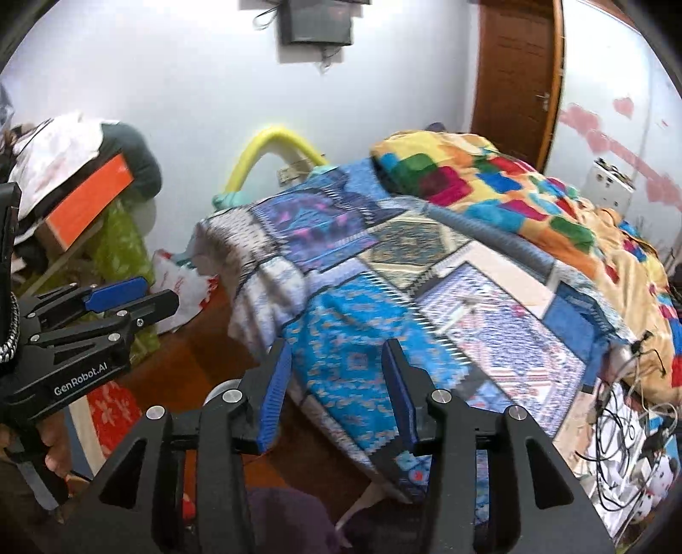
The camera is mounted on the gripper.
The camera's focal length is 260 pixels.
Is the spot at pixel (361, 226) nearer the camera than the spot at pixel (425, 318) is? no
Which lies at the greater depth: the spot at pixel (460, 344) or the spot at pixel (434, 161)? the spot at pixel (434, 161)
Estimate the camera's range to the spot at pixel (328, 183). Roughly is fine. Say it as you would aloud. seventy-two centimetres
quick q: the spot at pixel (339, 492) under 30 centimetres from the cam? no
